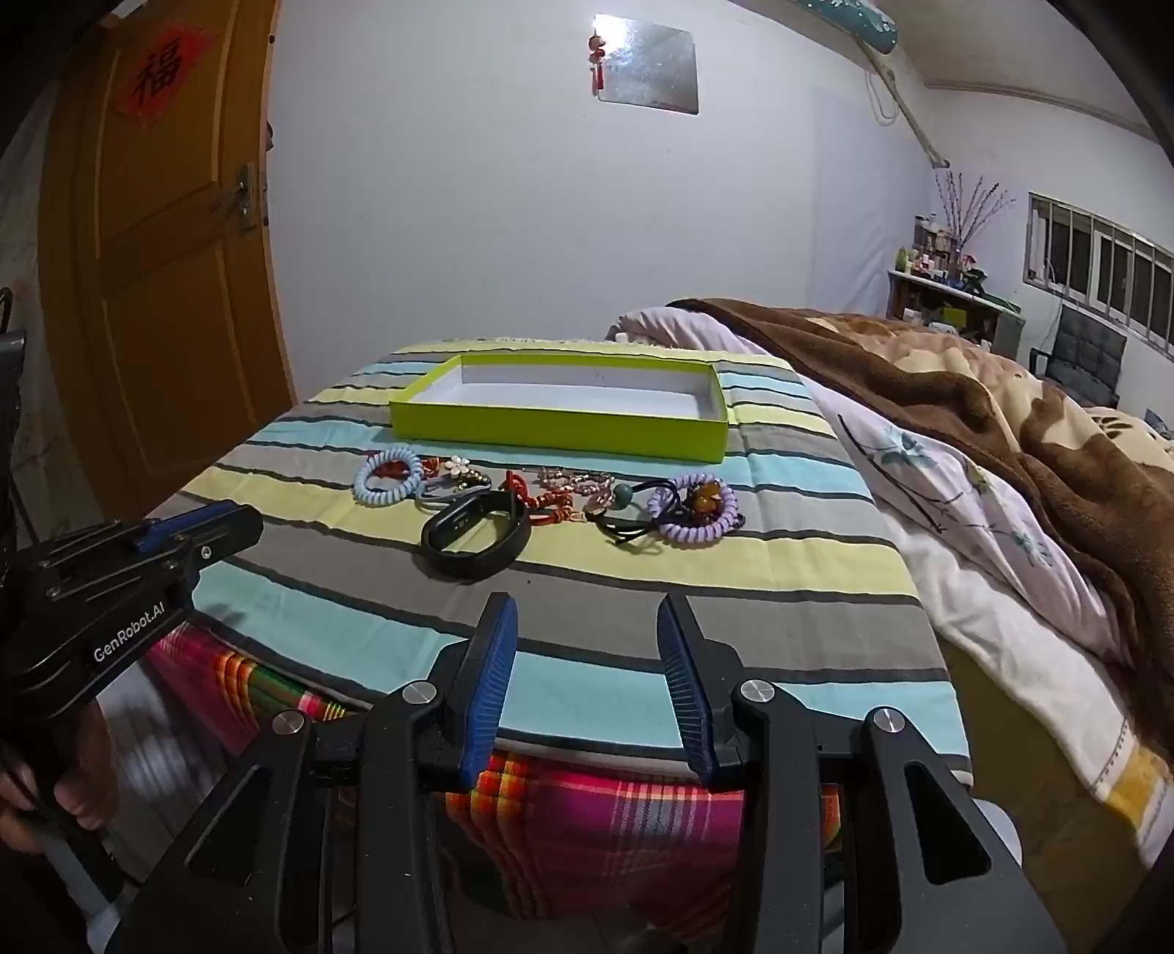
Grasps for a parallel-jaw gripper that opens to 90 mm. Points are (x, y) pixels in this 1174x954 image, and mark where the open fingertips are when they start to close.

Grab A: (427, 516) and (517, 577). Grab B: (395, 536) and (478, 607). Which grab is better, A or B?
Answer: A

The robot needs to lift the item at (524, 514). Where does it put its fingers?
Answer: [[404, 549], [548, 523]]

